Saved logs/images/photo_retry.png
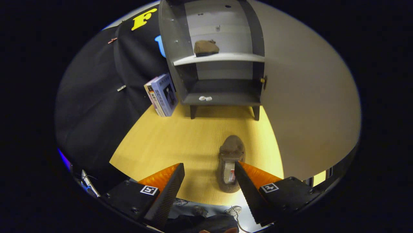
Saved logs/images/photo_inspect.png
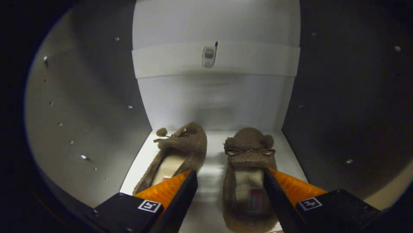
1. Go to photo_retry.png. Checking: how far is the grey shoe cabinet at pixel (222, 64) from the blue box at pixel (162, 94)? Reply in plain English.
Going straight from the grey shoe cabinet at pixel (222, 64) to the blue box at pixel (162, 94) covers 38.1 cm.
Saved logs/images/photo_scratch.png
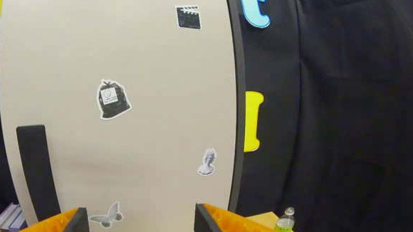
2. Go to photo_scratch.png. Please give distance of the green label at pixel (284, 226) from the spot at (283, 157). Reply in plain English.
Going straight from the green label at pixel (284, 226) to the spot at (283, 157) covers 55.2 cm.
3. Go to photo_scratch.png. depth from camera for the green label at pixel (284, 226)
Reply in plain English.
Relative to the camera, the green label at pixel (284, 226) sits at a depth of 61.4 cm.
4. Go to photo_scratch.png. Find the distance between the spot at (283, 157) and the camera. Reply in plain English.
The z-distance from the camera to the spot at (283, 157) is 113.1 cm.
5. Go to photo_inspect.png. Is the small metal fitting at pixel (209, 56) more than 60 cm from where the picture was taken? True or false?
false
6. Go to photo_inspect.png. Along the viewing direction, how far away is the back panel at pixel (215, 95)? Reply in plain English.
The estimated depth of the back panel at pixel (215, 95) from the camera is 29.4 cm.
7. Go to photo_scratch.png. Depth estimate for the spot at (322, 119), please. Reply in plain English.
From the lens, the spot at (322, 119) is about 103.1 cm away.
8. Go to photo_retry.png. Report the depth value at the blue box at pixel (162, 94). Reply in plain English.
The blue box at pixel (162, 94) appears at a camera distance of 48.2 cm.
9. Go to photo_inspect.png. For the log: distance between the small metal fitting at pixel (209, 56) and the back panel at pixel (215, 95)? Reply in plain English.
From the small metal fitting at pixel (209, 56) to the back panel at pixel (215, 95) it is 9.4 cm.
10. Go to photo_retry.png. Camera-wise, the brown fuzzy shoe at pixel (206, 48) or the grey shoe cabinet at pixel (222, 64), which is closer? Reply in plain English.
Comparing the brown fuzzy shoe at pixel (206, 48) and the grey shoe cabinet at pixel (222, 64), the smaller distance from the camera belongs to the brown fuzzy shoe.
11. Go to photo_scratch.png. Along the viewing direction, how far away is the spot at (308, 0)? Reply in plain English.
Seen from the camera, the spot at (308, 0) lies at a depth of 101.3 cm.
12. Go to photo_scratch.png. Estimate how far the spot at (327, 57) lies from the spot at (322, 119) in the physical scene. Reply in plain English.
A string stretched from the spot at (322, 119) to the spot at (327, 57) would measure 32.6 cm.
